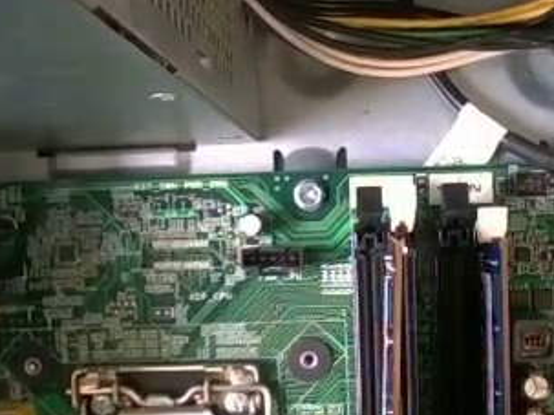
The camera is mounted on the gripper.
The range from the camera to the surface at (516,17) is 18.6 centimeters.
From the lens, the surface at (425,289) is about 17.0 centimeters away.
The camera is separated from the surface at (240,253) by 19.2 centimeters.
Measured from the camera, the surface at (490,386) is 16.3 centimeters away.
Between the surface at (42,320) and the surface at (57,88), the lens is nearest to the surface at (57,88).
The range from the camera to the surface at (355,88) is 19.8 centimeters.
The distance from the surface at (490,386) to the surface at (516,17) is 9.4 centimeters.
